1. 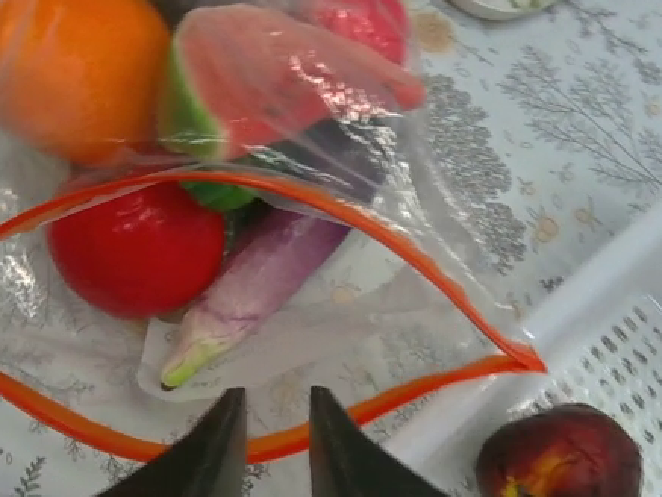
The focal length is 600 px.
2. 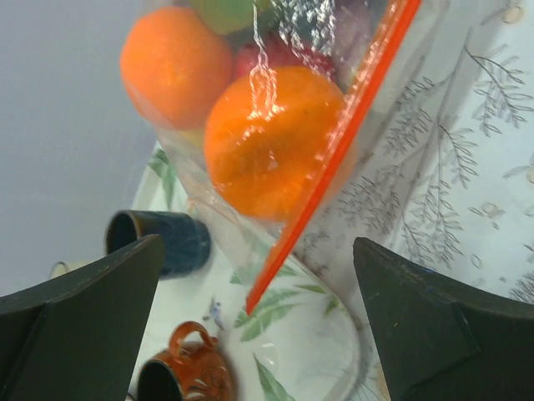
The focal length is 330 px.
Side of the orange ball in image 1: left.
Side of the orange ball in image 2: left.
